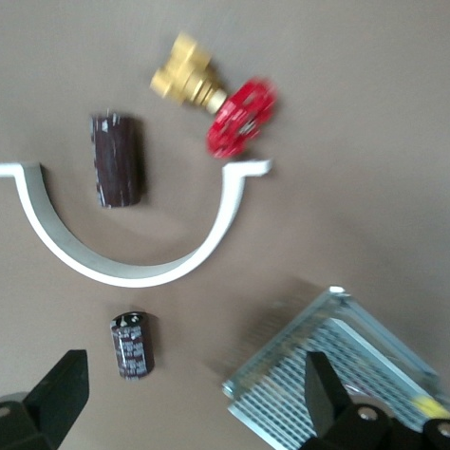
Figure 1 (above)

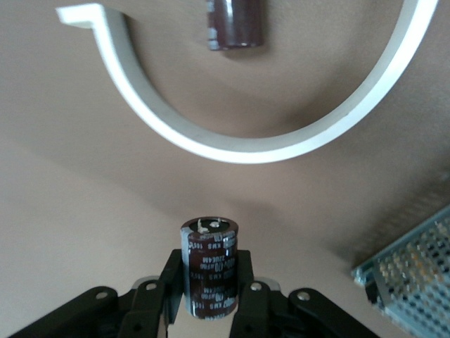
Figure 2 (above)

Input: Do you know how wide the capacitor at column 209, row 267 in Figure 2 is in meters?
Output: 0.027
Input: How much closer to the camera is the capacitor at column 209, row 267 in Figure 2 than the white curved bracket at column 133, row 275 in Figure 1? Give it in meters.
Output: 0.143
